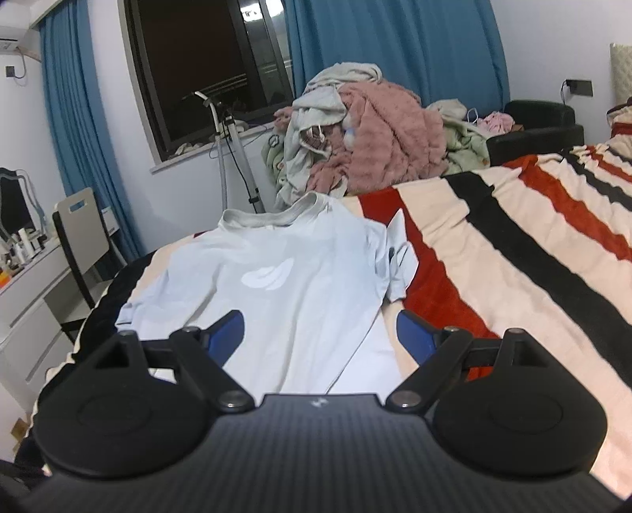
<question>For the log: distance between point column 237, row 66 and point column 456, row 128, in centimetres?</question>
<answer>133.5 centimetres.</answer>
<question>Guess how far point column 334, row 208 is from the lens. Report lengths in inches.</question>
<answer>23.0 inches.</answer>
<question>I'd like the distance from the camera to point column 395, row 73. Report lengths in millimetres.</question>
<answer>1471 millimetres.</answer>
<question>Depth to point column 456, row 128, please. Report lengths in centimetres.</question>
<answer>119.4 centimetres.</answer>
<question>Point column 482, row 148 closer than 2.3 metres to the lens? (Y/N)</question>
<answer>Y.</answer>
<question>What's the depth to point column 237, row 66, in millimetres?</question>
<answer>1534 millimetres.</answer>
